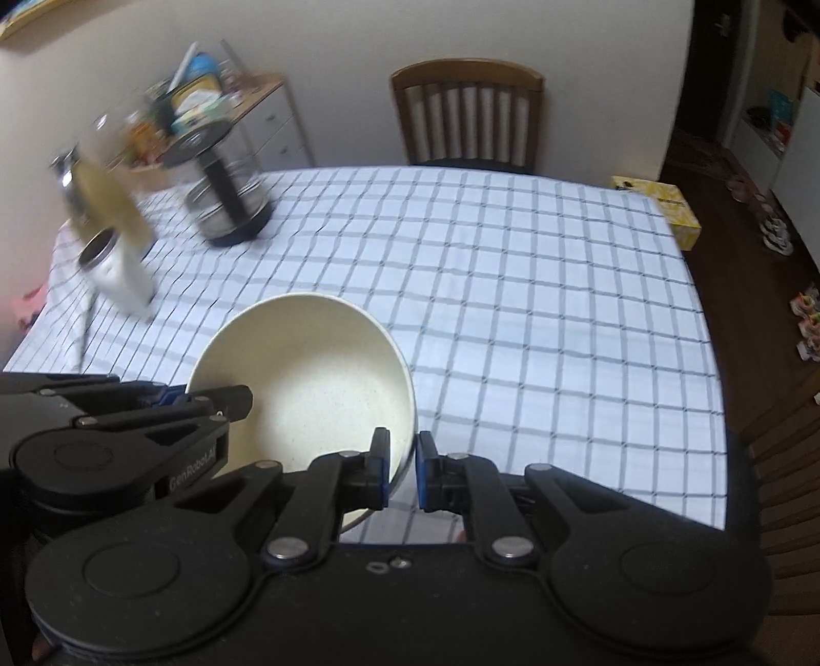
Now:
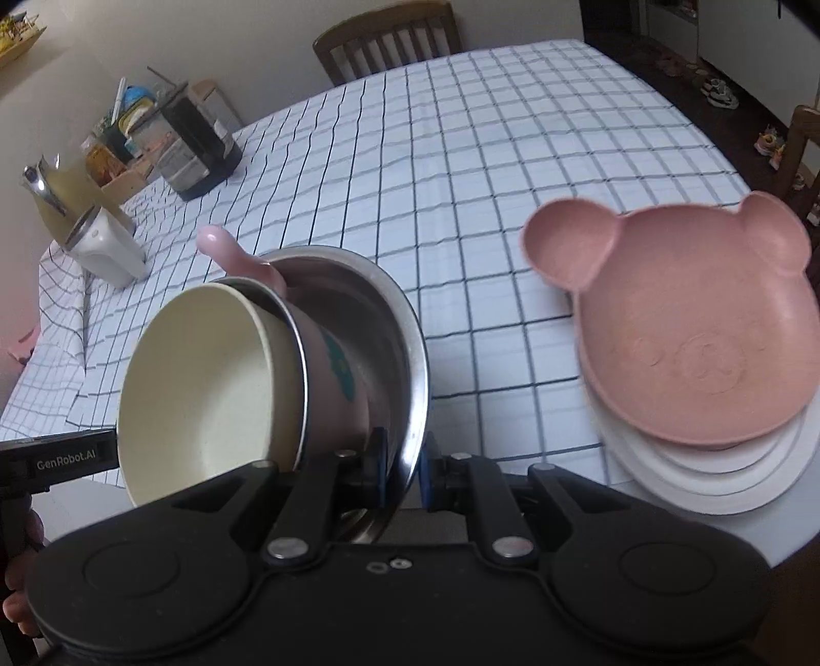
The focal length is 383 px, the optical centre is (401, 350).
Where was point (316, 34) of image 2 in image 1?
[398, 66]
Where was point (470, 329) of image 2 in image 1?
hidden
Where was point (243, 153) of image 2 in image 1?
[273, 213]
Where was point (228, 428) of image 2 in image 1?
hidden
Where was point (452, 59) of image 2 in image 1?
[516, 182]
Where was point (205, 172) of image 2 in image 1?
[228, 230]
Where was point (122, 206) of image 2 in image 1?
[150, 198]
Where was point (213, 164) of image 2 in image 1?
[236, 228]
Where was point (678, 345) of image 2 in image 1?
hidden
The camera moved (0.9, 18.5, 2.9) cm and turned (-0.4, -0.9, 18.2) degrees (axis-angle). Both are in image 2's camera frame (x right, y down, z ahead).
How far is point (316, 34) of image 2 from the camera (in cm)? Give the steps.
In image 1: (398, 66)
Lens distortion: too large to triangulate
Depth by eye ~ 89.7 cm
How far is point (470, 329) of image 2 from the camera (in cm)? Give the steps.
In image 1: hidden, so can't triangulate
Depth by eye ~ 27.8 cm
